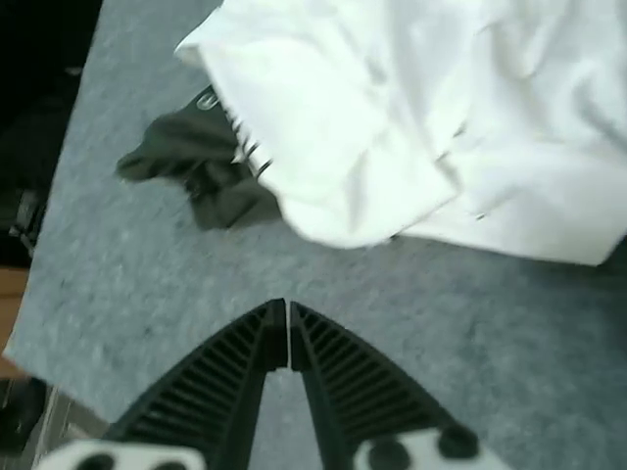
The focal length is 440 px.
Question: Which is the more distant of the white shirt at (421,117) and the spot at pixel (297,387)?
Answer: The spot at pixel (297,387), it's more distant.

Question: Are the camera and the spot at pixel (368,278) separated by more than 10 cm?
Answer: Yep.

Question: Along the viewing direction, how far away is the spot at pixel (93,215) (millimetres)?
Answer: I'd estimate 372 mm.

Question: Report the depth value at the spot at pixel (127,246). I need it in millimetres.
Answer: Around 348 mm.

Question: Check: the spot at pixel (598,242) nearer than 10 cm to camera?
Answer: Nope.

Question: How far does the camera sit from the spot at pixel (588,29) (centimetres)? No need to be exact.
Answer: Depth: 19 cm.

